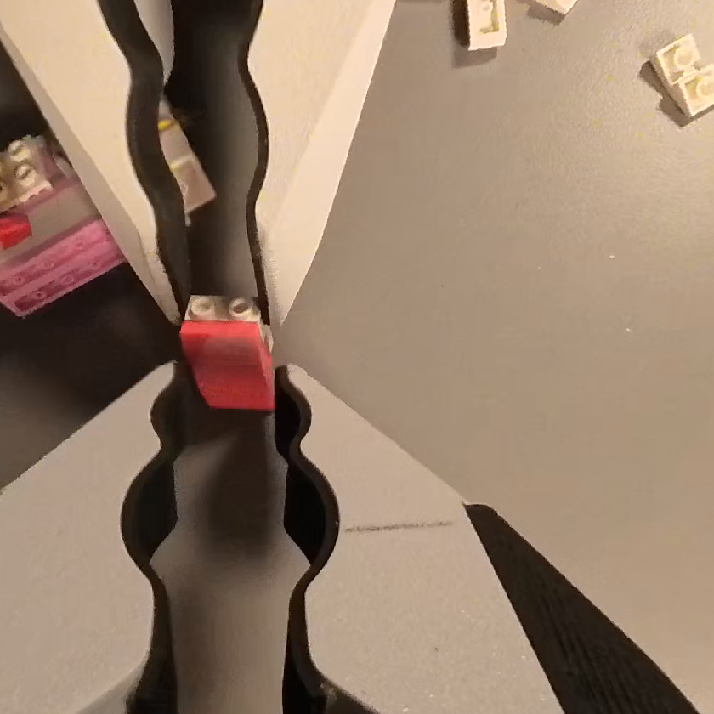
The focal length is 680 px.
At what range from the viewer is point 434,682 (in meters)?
0.070

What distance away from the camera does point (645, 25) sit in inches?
7.11

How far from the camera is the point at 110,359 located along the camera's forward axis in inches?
6.63

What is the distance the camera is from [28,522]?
0.273 feet

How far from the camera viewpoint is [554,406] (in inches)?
6.49

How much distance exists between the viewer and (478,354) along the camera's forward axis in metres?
0.167

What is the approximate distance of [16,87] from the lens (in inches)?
7.18

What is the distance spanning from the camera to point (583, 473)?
16.2cm

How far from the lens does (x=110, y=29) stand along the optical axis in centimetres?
11.4
